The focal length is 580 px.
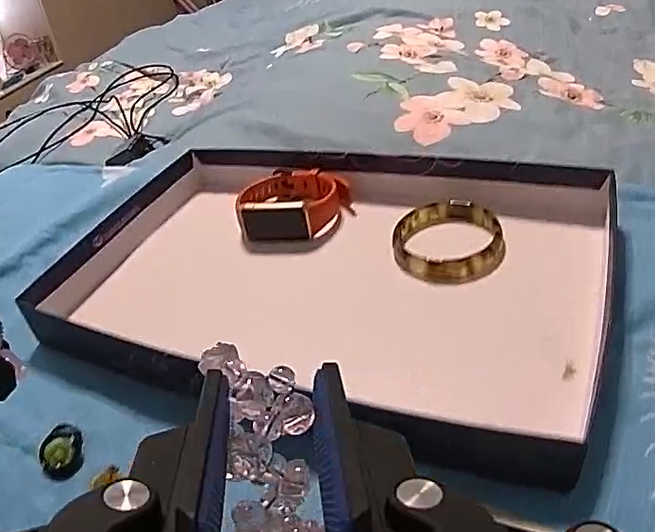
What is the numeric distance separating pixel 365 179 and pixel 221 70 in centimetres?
78.6

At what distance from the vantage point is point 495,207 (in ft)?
1.101

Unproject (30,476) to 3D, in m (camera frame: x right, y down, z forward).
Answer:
(-0.136, 0.101, 0.233)

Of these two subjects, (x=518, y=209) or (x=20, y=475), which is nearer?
(x=20, y=475)

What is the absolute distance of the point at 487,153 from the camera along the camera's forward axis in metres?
0.527

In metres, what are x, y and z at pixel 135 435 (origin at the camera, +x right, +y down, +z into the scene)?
(-0.087, 0.079, 0.249)

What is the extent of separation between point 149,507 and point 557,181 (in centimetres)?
29.9

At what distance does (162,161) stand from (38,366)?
0.410m

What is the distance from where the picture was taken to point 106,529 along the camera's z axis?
69 mm

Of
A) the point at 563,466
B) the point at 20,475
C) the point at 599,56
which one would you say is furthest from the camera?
the point at 599,56

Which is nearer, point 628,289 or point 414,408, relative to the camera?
point 414,408

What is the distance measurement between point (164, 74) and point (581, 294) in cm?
102.4

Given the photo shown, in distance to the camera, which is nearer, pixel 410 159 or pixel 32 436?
pixel 32 436

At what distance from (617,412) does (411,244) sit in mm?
154

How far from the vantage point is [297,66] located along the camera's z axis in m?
0.742

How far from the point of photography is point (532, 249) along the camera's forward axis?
30.5 centimetres

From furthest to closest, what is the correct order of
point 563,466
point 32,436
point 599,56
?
point 599,56 > point 32,436 > point 563,466

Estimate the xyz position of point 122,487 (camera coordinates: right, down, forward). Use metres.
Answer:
(-0.030, 0.034, 0.079)

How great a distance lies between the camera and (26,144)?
0.910 m

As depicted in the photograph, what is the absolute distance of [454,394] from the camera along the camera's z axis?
9.40 inches

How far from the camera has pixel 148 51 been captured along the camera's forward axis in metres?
1.229

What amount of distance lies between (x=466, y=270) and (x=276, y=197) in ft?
0.510

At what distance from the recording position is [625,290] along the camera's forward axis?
26.3 cm
